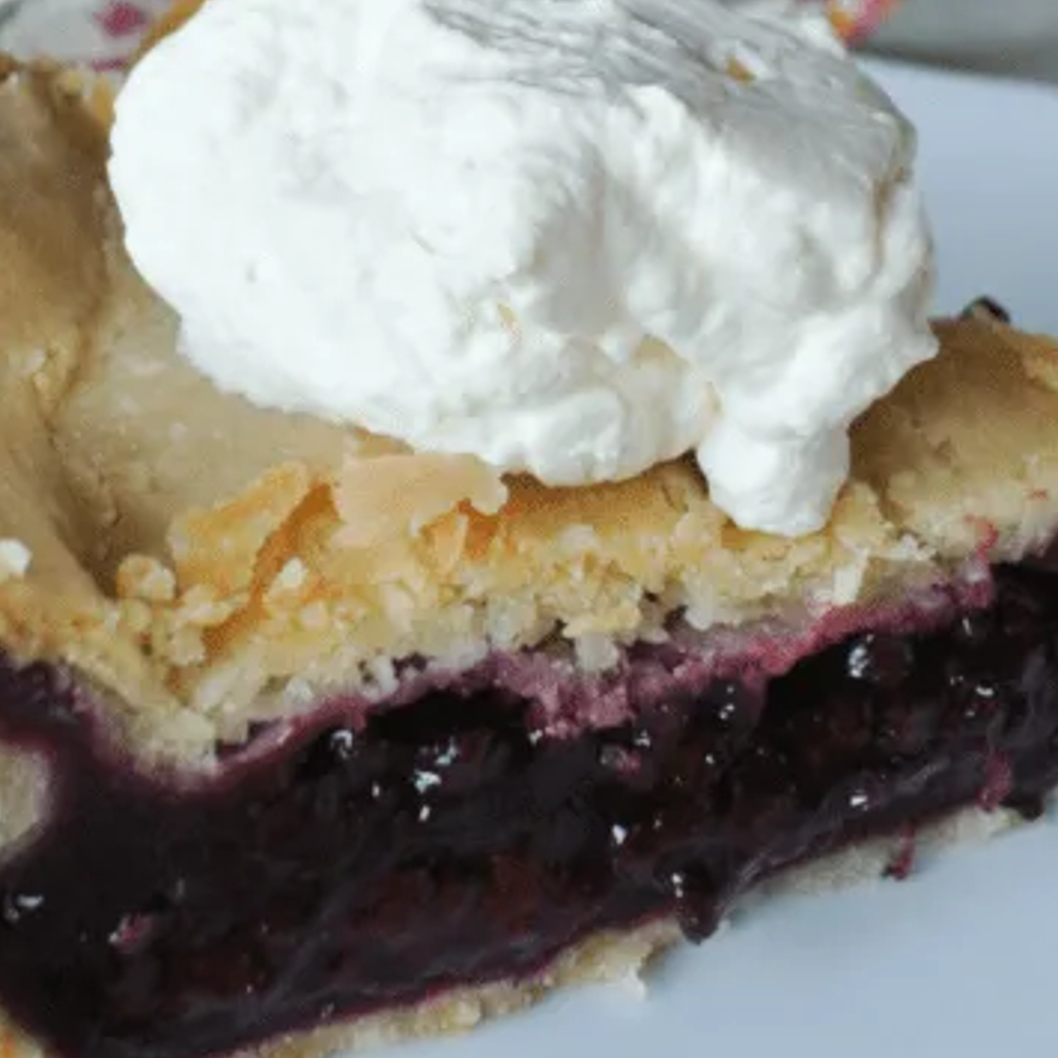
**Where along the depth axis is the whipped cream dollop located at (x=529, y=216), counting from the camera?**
It's about 11.1 inches away.

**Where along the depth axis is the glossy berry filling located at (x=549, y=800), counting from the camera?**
It's about 12.2 inches away.

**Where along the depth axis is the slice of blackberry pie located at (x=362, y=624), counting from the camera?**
It's about 11.6 inches away.

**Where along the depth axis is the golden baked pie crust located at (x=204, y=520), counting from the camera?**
It's about 11.5 inches away.

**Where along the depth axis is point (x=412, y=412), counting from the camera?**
It's about 11.5 inches away.

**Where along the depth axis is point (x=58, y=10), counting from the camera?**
It's about 15.1 inches away.

